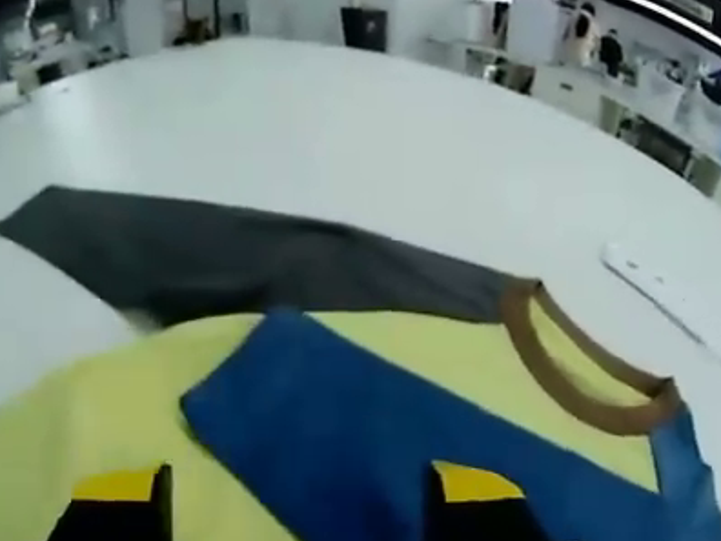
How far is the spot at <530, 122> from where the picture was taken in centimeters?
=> 61.5 centimetres.
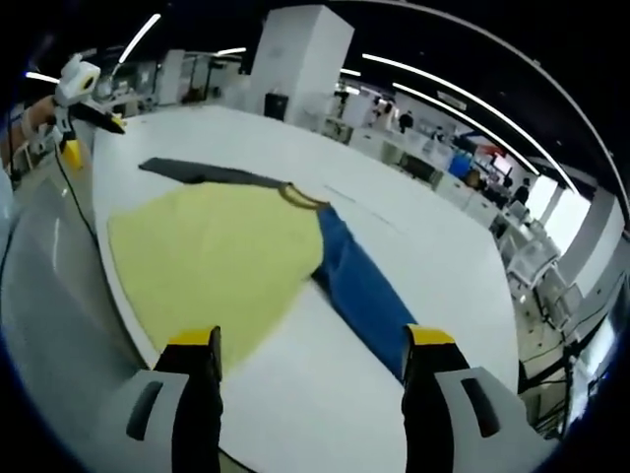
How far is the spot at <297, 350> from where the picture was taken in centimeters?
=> 22.5 centimetres.
